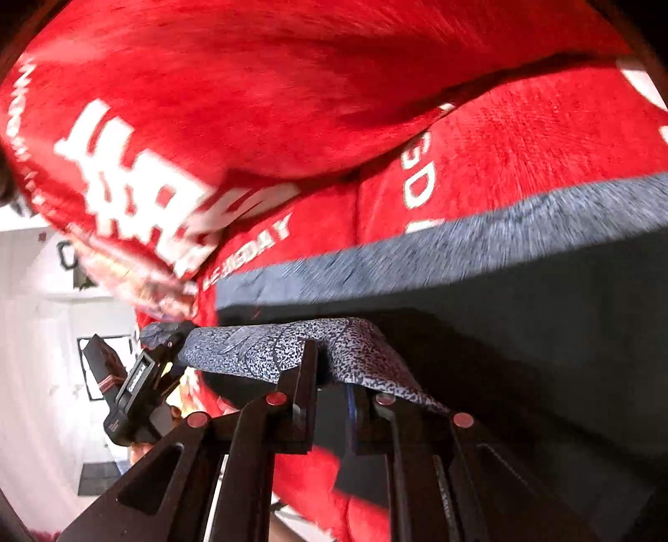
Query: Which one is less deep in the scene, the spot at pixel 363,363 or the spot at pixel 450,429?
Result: the spot at pixel 450,429
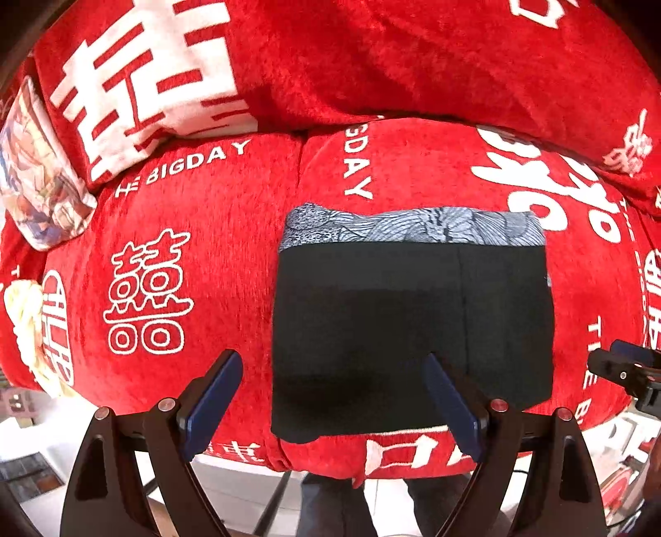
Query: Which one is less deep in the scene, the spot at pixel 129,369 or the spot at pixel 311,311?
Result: the spot at pixel 311,311
